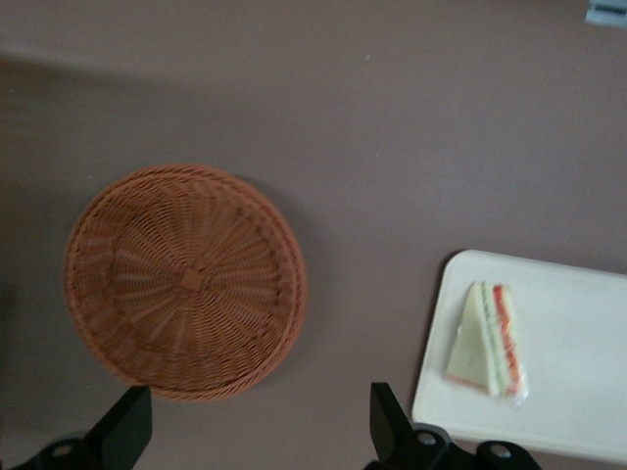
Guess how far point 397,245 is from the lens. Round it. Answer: 51 cm.
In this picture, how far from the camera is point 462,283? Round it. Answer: 51 cm.
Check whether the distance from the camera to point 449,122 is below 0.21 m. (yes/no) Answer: No.
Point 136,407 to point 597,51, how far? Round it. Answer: 62 cm.
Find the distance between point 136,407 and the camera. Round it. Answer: 13 cm.
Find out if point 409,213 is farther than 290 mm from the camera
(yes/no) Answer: Yes.
